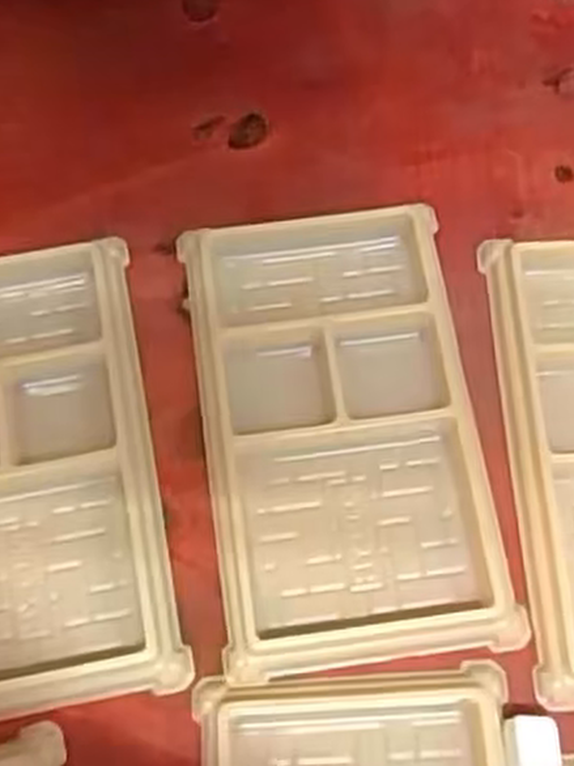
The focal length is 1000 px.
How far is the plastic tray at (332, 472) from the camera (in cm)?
28.5
